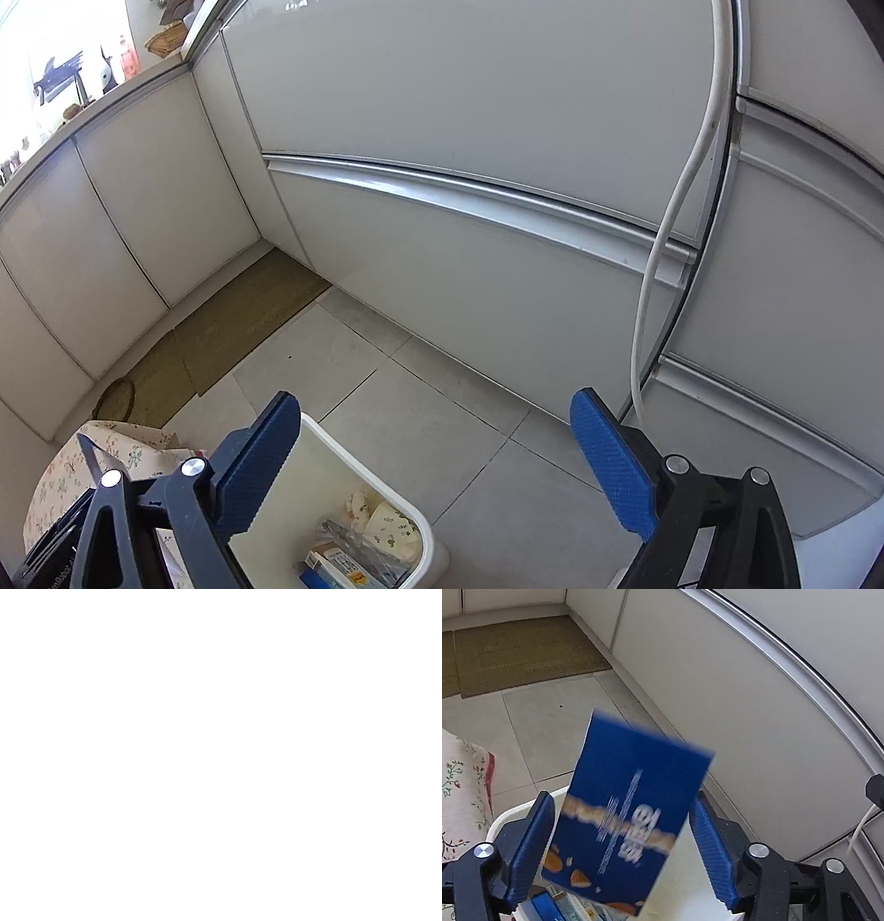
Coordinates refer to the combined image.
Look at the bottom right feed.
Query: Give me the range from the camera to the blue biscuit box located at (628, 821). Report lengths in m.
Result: 0.106 m
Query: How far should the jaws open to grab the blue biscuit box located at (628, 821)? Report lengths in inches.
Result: 1.9 in
